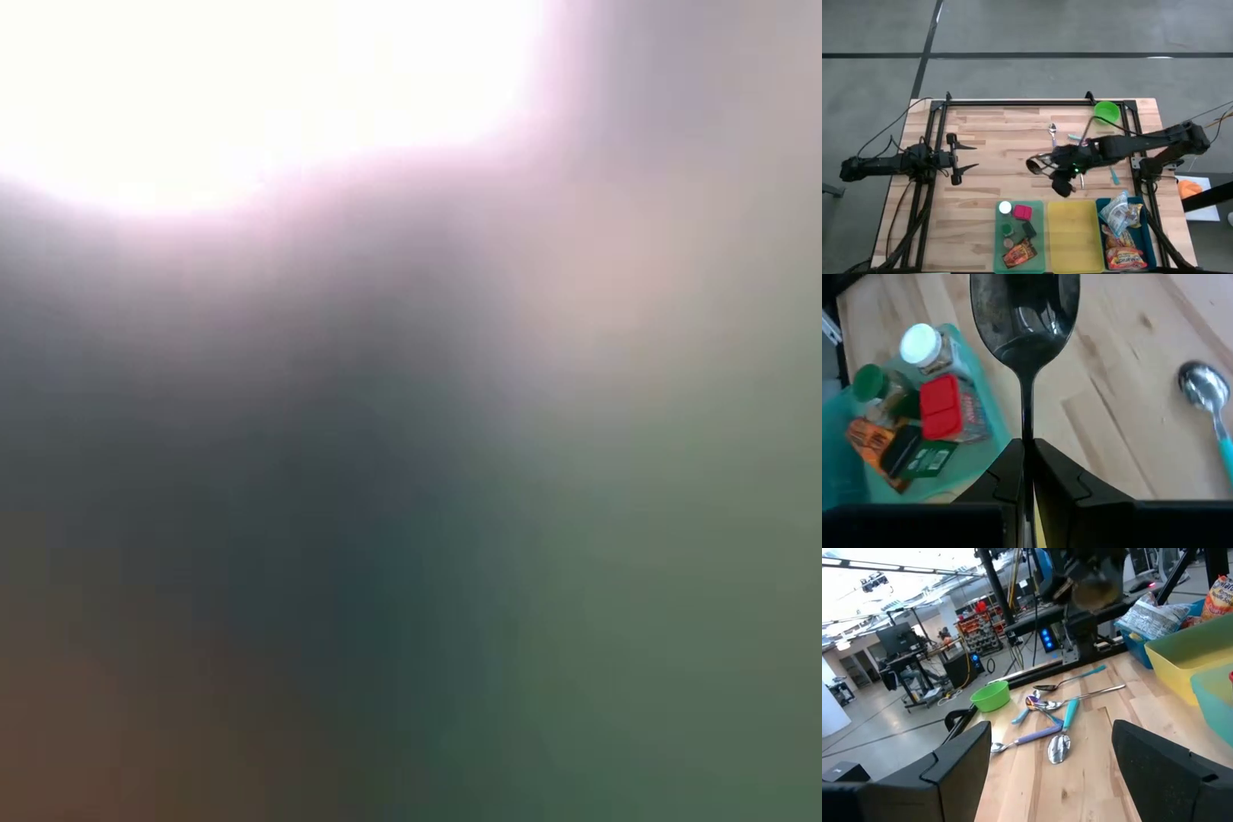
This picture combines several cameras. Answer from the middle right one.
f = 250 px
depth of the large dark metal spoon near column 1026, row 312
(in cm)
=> 10 cm.
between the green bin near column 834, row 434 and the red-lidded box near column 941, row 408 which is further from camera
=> The green bin, it's more distant.
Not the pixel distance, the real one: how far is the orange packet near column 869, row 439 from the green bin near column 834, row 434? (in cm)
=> Just about 5 cm.
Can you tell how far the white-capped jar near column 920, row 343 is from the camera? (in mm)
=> The camera is 256 mm from the white-capped jar near column 920, row 343.
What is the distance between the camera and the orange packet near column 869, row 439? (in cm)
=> The depth is 36 cm.
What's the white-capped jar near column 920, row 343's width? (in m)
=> That'd be about 0.05 m.
